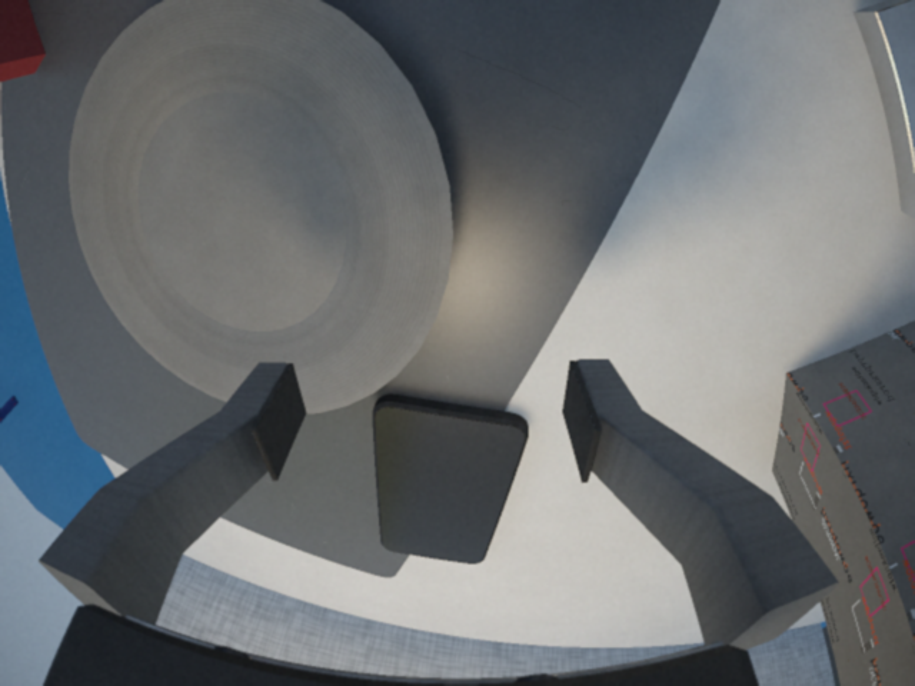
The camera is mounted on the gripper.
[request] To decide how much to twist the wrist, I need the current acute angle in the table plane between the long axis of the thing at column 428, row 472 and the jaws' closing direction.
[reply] 83°
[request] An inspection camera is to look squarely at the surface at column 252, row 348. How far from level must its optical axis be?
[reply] 66°
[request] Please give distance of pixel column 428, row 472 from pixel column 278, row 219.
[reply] 5.4in
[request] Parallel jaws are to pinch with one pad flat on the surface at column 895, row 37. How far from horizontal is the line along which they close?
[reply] 90°
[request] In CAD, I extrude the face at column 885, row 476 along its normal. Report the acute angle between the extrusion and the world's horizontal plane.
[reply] 0°
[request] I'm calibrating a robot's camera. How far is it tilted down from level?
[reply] 54°
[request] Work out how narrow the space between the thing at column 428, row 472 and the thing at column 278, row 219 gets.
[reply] 0.5in
